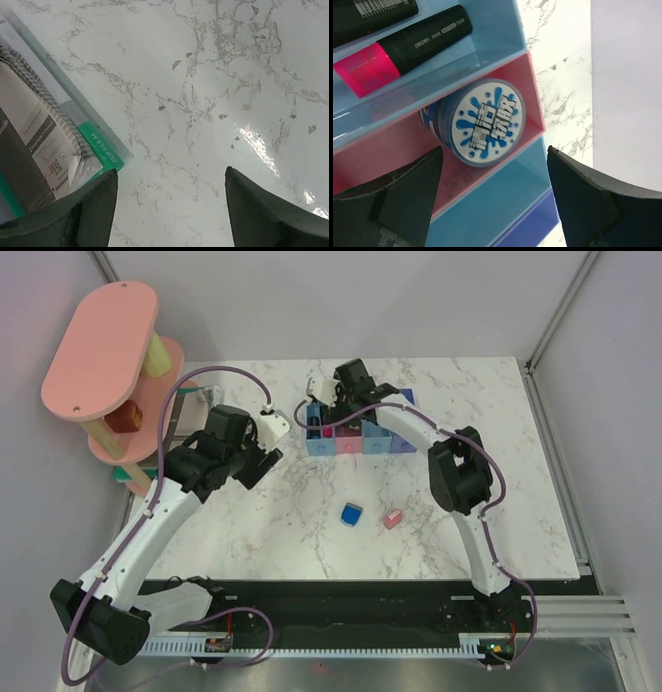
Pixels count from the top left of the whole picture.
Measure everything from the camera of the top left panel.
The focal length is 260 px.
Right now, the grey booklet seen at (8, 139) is three hundred eighty-four millimetres from the gripper tips.
